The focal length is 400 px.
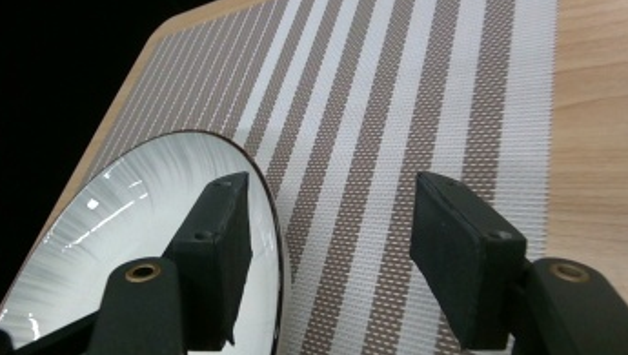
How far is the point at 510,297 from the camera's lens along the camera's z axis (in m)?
0.070

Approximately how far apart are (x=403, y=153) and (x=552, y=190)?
0.053 metres

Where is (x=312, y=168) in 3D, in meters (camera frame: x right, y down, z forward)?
(-0.001, -0.004, 0.179)

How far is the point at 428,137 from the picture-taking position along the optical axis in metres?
0.155

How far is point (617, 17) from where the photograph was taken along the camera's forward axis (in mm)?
141

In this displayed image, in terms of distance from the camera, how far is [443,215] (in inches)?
3.27

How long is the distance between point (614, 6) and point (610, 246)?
9.0 cm

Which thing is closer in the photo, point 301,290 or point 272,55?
point 301,290

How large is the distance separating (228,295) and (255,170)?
70mm

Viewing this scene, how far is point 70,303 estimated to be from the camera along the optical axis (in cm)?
20.7

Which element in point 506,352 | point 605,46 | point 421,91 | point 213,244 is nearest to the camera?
point 213,244

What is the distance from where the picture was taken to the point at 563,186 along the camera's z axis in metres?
0.123

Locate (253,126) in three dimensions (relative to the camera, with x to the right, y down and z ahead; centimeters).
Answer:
(-3.3, -2.8, 21.5)

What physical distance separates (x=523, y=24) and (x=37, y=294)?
265 millimetres

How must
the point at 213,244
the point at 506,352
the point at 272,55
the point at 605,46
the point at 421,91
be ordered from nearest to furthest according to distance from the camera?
1. the point at 213,244
2. the point at 506,352
3. the point at 605,46
4. the point at 421,91
5. the point at 272,55

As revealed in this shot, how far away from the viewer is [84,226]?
0.216m

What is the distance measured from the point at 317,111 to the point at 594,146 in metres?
0.113

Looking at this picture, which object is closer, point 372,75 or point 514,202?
point 514,202

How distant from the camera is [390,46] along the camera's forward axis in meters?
0.191

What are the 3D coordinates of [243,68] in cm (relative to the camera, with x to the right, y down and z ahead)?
(-4.5, -6.9, 25.0)

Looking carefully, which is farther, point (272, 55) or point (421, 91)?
point (272, 55)

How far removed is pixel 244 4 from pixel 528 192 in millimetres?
242

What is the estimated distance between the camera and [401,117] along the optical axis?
16.7 centimetres
